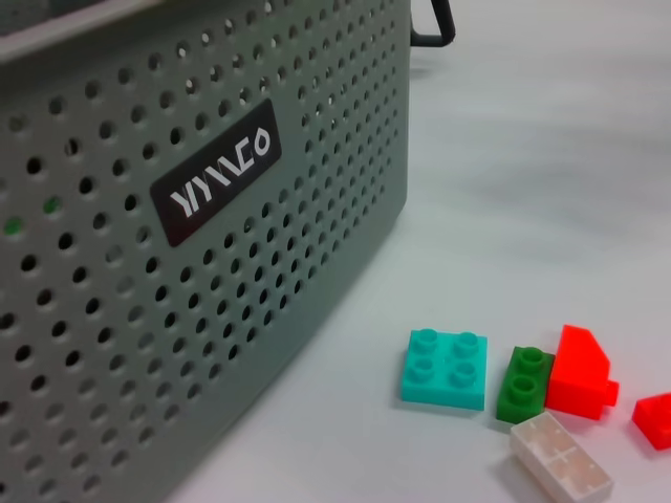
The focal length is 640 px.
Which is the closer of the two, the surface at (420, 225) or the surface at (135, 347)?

the surface at (135, 347)

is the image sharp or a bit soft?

A bit soft

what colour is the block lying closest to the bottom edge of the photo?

It's a whitish, pale beige colour.

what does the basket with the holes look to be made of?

Plastic

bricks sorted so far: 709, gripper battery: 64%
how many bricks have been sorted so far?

709 bricks

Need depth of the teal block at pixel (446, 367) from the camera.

roughly 25.1 centimeters

